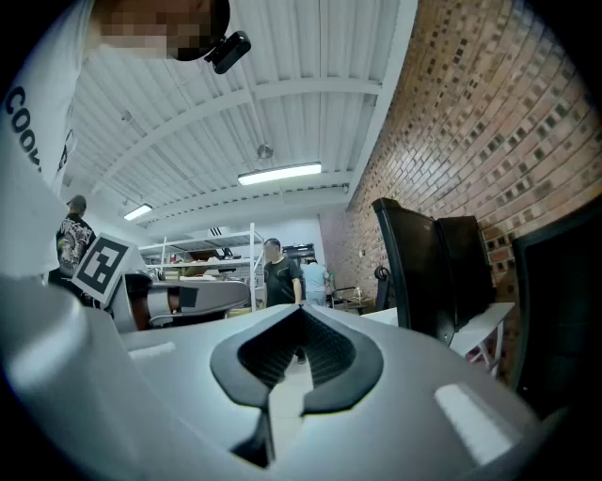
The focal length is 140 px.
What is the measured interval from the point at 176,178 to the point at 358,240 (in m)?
3.43

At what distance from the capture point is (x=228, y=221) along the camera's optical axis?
287.2 centimetres

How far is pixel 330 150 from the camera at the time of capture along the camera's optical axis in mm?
1921

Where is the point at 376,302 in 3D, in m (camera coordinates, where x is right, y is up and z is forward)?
(0.904, -0.790, 1.499)

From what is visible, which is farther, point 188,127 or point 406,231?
point 188,127

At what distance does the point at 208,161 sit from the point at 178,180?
82.9 centimetres

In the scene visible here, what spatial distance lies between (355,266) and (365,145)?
2136 millimetres

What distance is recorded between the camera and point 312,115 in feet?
4.50

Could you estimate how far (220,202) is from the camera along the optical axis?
282.5cm

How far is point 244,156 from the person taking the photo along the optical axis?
1.84 meters

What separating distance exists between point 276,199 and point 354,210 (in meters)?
1.53

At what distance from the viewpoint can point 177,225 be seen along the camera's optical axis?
9.065 feet

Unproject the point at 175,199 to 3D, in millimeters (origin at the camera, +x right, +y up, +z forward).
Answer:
(-2706, 794, 2401)

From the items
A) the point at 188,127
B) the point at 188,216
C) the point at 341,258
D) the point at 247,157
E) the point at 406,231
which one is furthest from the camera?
the point at 341,258

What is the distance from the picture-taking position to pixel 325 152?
1.96 metres

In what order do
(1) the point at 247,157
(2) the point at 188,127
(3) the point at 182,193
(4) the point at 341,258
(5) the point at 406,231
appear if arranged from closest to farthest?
(5) the point at 406,231
(2) the point at 188,127
(1) the point at 247,157
(3) the point at 182,193
(4) the point at 341,258

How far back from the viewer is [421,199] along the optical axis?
87.0 centimetres

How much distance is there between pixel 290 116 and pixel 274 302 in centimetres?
213.3

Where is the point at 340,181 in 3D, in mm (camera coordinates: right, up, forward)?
(695, 989, 2415)

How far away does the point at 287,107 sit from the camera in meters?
1.25

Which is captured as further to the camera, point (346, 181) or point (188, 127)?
point (346, 181)

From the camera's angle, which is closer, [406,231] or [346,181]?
[406,231]

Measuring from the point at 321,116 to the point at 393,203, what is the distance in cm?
175.4
